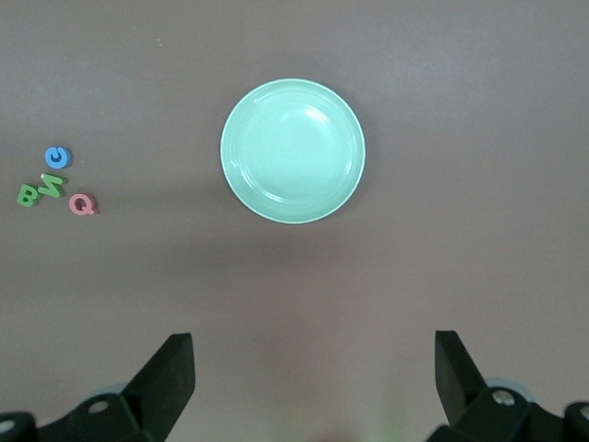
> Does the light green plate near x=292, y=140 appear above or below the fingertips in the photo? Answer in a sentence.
In the photo, the light green plate near x=292, y=140 is above the fingertips.
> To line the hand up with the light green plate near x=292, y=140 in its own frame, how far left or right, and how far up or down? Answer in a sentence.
To line the gripper up with the light green plate near x=292, y=140 in its own frame, it should move 5.3 cm to the left and 8.0 cm up.
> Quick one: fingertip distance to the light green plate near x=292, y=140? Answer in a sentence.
From the end effector fingertips to the light green plate it is 43.7 cm.
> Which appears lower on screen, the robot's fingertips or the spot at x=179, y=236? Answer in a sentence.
In the 2D image, the robot's fingertips appear lower than the spot at x=179, y=236.
